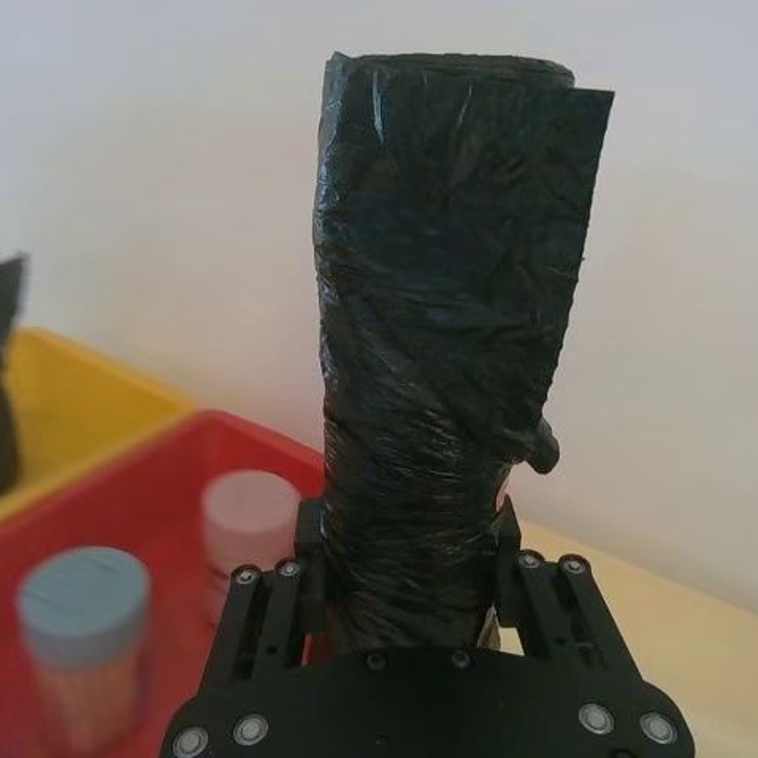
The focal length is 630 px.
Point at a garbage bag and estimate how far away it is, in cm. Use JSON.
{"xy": [459, 159], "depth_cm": 9.9}
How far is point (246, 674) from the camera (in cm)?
12.8
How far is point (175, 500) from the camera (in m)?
0.421
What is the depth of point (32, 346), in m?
0.522
